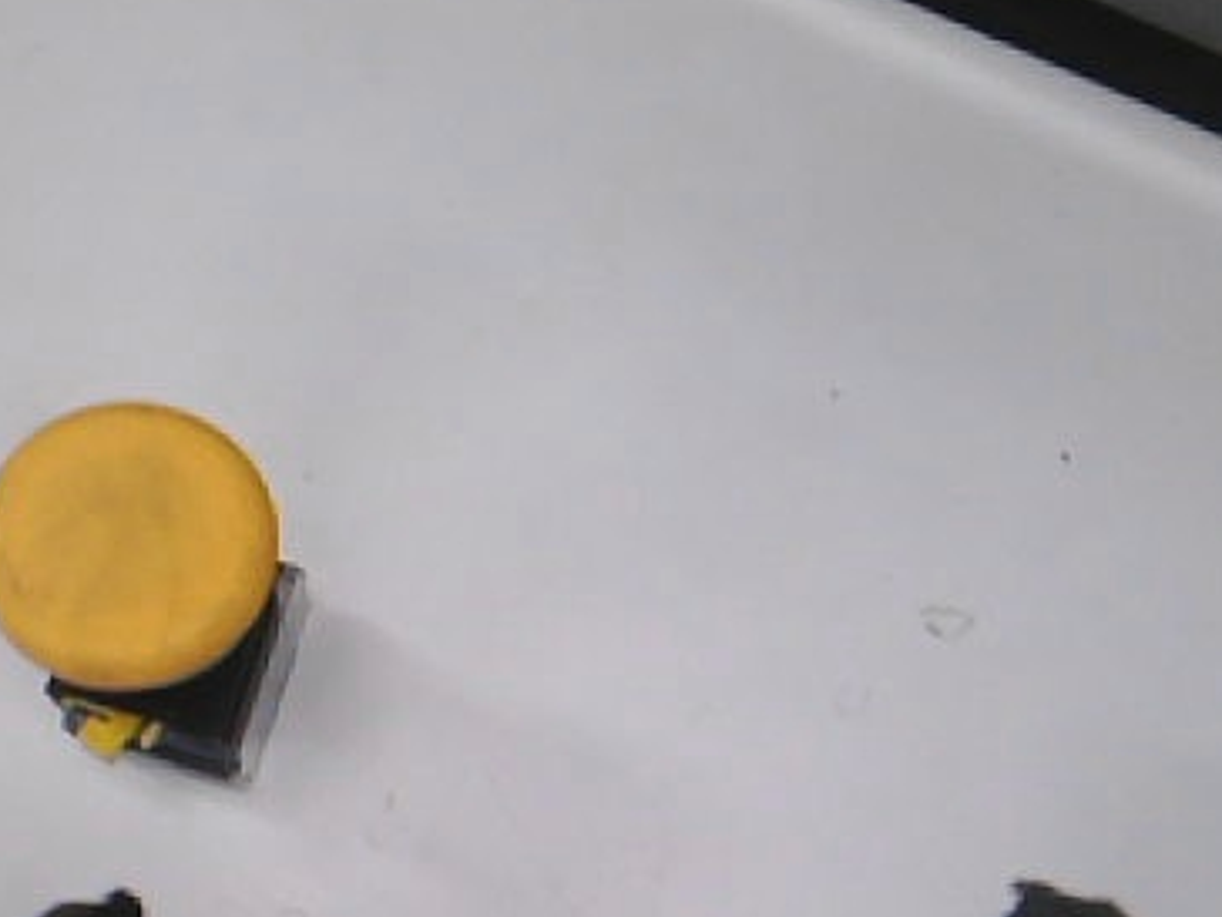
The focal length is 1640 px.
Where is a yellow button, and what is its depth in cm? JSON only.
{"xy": [125, 542], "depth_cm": 21.4}
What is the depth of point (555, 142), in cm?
32.4
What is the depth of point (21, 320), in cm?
30.3
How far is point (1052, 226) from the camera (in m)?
0.327
